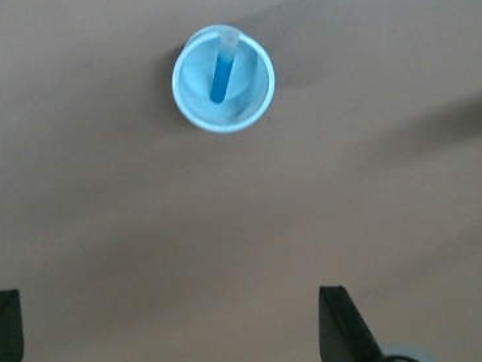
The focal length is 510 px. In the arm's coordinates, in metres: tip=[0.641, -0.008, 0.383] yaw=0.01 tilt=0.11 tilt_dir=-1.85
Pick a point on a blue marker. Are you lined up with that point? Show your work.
Blue marker: at (229, 43)
Where the gripper would land: (201, 87)
Error right in the image: about 0.028 m
Error up in the image: about 0.054 m
Image right, in the arm's axes = (cos(yaw), sin(yaw)) = (cos(0.01), sin(0.01)) = (1.000, 0.010)
Image up, in the arm's axes = (-sin(yaw), cos(yaw)) = (-0.010, 1.000)
Move = error right * image right + error up * image up = 0.028 * (1.000, 0.010) + 0.054 * (-0.010, 1.000) = (0.027, 0.054) m
New position = tip + move = (0.641, -0.008) + (0.027, 0.054) = (0.668, 0.046) m
Length of the move = sqrt(0.027^2 + 0.054^2) = 0.060 m
Lined up (within 0.02 m)? 0.060 >= 0.02, so no
